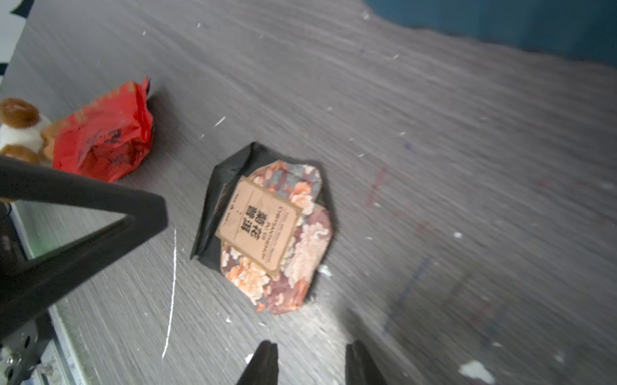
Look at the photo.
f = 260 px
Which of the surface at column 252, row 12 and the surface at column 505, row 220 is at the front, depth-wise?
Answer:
the surface at column 505, row 220
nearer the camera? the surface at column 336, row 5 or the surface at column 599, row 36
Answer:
the surface at column 599, row 36
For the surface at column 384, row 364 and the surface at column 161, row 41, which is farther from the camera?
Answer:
the surface at column 161, row 41
